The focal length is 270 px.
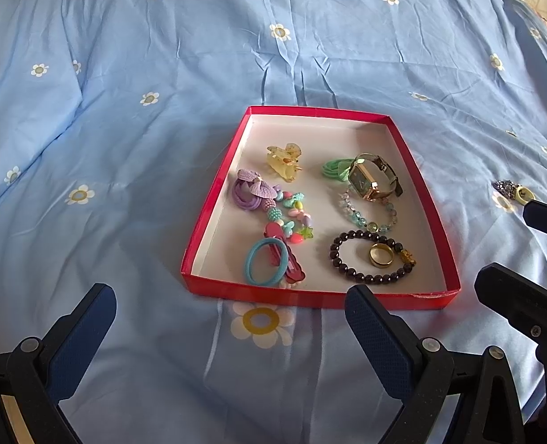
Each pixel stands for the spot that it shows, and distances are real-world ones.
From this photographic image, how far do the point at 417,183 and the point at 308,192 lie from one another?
0.402 ft

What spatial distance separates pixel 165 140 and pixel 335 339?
381 millimetres

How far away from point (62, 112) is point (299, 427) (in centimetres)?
75.3

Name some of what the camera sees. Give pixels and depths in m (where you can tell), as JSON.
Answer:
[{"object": "gold watch", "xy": [369, 182], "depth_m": 0.260}, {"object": "red shallow box", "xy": [211, 200], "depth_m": 0.246}, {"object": "dark bead bracelet", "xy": [371, 265]}, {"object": "metal chain", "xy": [509, 191]}]

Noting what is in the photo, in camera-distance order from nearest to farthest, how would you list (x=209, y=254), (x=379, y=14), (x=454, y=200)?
(x=209, y=254), (x=454, y=200), (x=379, y=14)

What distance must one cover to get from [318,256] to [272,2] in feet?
1.877

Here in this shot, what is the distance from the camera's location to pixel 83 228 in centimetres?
28.1

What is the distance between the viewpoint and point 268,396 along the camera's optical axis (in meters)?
0.154

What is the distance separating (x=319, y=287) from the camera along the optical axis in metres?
0.207

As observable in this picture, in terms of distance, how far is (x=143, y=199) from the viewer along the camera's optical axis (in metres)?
0.316

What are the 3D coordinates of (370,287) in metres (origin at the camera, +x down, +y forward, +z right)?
(0.052, 0.205, 0.078)

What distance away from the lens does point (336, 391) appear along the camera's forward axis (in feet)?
0.489

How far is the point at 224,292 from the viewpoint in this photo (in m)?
0.192

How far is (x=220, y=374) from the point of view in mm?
169

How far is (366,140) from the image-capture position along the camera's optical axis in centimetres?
35.9

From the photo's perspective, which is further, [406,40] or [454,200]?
[406,40]

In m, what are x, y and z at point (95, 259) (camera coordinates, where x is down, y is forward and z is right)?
(0.044, 0.249, -0.190)

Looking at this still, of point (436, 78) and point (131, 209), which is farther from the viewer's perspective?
point (436, 78)
